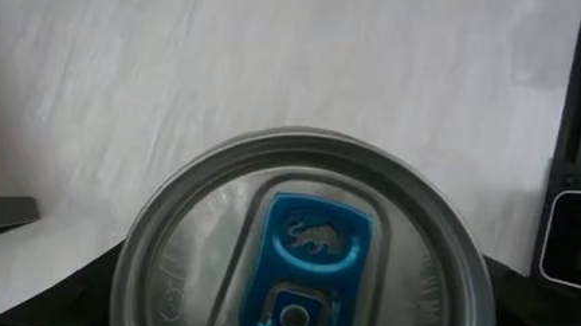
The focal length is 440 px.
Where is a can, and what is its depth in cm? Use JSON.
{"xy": [302, 287], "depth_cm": 6.9}
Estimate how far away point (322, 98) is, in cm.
21.3
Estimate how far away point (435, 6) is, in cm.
22.2
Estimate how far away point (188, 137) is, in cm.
20.6
